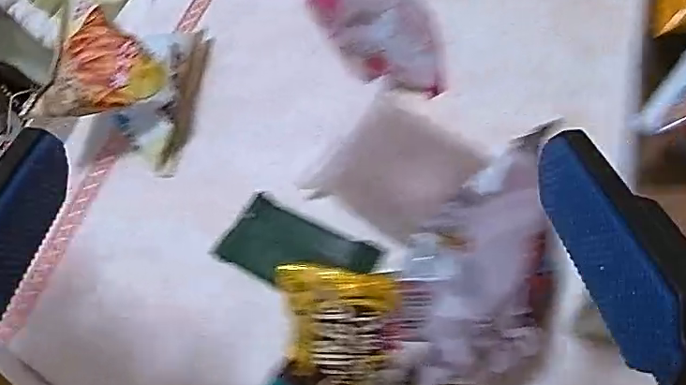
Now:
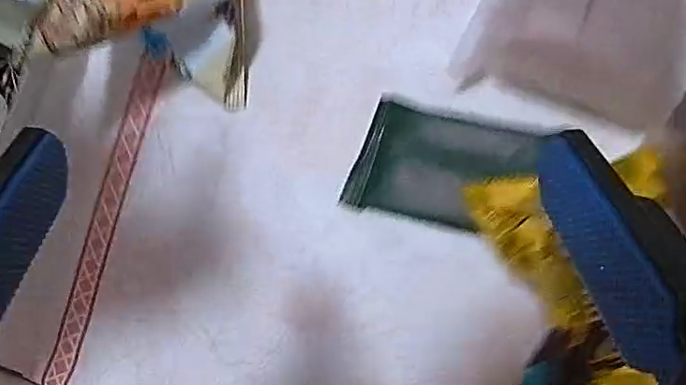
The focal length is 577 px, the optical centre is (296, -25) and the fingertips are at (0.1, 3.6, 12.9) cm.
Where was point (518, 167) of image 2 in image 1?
[323, 259]
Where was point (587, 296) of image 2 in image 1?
[317, 346]
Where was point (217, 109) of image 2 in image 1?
[152, 174]
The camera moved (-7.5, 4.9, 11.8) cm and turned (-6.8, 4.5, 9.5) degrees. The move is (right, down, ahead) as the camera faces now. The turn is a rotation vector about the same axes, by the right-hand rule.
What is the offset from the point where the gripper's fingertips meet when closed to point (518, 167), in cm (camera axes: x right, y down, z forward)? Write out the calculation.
In image 1: (323, 259)
Lens distortion: large, but it mostly cancels out here
Corrected for the turn = (323, 259) rotated by (6.8, -4.5, -9.5) degrees = (316, 174)
Disparity in x = 316 - 518 = -202 px
Pixels from centre = 316 - 296 = 20 px
Depth = (focal length × move right - pixels from centre × move ahead) / disparity = (577 × (-7.5) - 20 × 11.8) / (-202) = (-4327.5 - 236) / (-202) = -4563.5 / (-202) = 22.6 cm
Right of the camera ≈ 9.6 cm
Down from the camera ≈ 8.3 cm
Offset = (right, down, depth) - fingertips = (9.6, 8.3, 22.6) - (0.1, 3.6, 12.9) = (9.5, 4.7, 9.7) cm
Would closing now pinch that exact spot? no
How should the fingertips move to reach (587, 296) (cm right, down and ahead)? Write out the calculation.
In image 1: (317, 346)
Lens distortion: too large to triangulate
Estimated depth ≈ 15.2 cm
Right of the camera ≈ 9.7 cm
Down from the camera ≈ 10.7 cm
Offset = (right, down, depth) - fingertips = (9.7, 10.7, 15.2) - (0.1, 3.6, 12.9) = (9.6, 7.1, 2.3) cm
Would closing now pinch that exact spot? no
